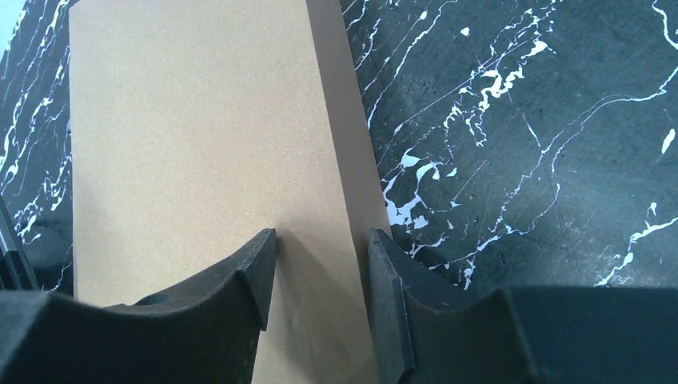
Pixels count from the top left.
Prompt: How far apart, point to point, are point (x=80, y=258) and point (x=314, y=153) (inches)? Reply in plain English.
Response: Roughly 7.2 inches in a straight line.

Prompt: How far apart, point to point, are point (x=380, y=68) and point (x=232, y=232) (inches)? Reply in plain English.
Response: Roughly 4.9 inches in a straight line.

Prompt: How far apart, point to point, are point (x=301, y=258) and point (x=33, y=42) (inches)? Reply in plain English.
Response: Roughly 20.2 inches in a straight line.

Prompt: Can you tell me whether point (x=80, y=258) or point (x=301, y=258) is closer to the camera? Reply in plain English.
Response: Point (x=301, y=258), it seems.

